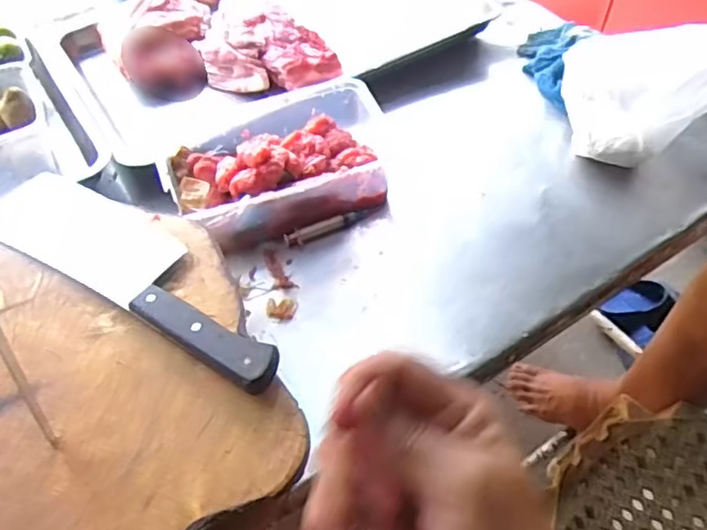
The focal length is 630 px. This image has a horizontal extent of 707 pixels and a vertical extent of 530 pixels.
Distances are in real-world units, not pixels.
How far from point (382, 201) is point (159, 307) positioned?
297 mm

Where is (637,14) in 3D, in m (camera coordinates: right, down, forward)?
(0.660, -0.585, 1.440)

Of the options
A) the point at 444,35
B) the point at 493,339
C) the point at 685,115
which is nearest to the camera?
the point at 493,339

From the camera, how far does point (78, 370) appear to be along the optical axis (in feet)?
1.62

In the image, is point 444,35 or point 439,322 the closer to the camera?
point 439,322

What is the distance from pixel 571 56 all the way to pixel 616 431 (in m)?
0.47

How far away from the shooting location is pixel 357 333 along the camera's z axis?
616 millimetres

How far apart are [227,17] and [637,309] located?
3.447 ft

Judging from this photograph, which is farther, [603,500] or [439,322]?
[603,500]

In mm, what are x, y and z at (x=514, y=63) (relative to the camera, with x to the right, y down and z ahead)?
(231, -290, 888)

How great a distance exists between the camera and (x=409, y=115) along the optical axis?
801 mm

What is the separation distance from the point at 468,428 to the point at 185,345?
28.3cm

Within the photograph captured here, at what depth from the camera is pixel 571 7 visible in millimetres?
1581

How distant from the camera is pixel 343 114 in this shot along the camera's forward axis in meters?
0.75

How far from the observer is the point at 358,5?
3.111 ft

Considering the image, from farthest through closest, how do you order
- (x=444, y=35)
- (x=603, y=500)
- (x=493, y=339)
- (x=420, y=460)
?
(x=444, y=35), (x=603, y=500), (x=493, y=339), (x=420, y=460)

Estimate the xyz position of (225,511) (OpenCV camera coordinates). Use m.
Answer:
(-0.084, 0.160, 0.421)

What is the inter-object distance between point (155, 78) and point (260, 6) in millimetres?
238

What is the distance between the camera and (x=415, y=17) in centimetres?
92.2

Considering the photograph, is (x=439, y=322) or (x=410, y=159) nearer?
(x=439, y=322)

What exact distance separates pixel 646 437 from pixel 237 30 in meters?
0.76

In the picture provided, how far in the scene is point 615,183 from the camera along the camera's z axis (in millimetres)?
742

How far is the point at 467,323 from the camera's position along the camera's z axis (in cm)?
61.9
